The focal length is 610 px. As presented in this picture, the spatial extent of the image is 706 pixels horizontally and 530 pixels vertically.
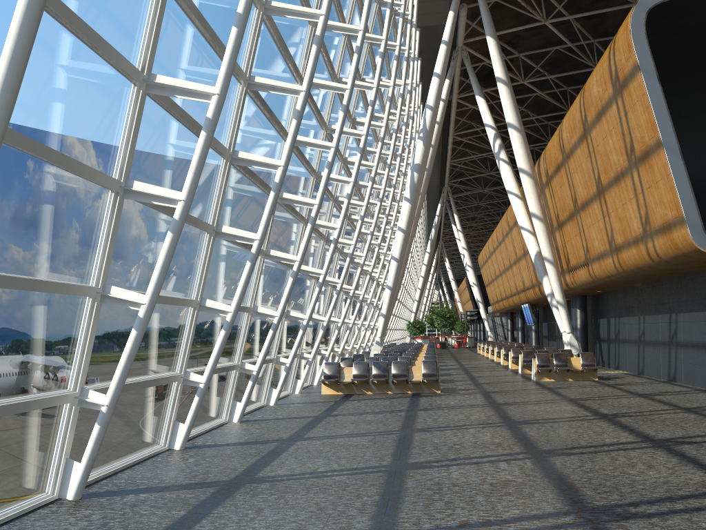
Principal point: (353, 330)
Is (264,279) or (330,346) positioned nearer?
(264,279)

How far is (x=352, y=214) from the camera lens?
20813mm

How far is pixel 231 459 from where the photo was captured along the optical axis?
8245mm

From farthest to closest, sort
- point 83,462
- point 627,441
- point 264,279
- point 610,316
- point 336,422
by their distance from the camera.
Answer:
point 610,316
point 264,279
point 336,422
point 627,441
point 83,462

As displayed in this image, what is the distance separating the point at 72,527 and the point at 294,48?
8.87 meters

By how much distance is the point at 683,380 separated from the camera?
17.0 meters

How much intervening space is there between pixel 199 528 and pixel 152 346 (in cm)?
336

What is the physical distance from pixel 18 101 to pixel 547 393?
1352 cm

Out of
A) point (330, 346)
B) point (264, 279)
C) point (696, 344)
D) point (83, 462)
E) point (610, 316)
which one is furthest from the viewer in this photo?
point (610, 316)

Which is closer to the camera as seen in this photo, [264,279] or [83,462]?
[83,462]

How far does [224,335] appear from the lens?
29.3ft

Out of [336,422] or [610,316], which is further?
[610,316]

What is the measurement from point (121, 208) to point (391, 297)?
1801 cm

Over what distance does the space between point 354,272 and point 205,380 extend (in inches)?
615

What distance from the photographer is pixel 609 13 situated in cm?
3121

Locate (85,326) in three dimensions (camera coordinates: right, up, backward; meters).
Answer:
(-2.78, 0.05, -6.33)

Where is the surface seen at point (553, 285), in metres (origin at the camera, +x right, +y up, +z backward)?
(7.61, 1.74, -23.11)

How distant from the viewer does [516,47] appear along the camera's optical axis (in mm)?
33703

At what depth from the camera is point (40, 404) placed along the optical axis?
18.9 feet

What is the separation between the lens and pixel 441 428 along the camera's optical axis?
34.1ft

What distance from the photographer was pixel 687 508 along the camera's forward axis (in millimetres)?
5505

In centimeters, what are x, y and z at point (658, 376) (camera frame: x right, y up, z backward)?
(952, -141, -1896)

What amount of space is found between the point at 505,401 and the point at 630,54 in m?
7.74
